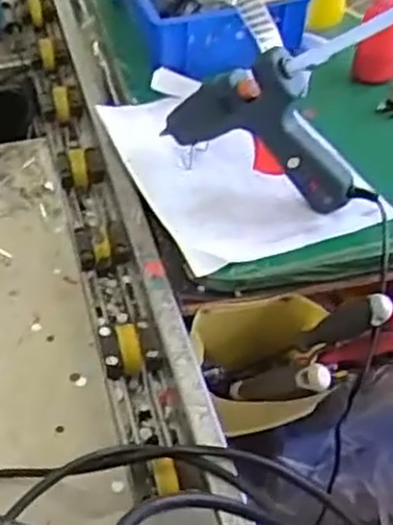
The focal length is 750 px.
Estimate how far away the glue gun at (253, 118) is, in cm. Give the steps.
Opposite edges: (261, 55), (341, 208)
Actual size ≈ 16.5 cm
Size in pixels = √((341 - 261)² + (208 - 55)²) = 173 px
Depth = focal length · actual size / size in pixels = 750 · 16.5 / 173 = 71.5 cm
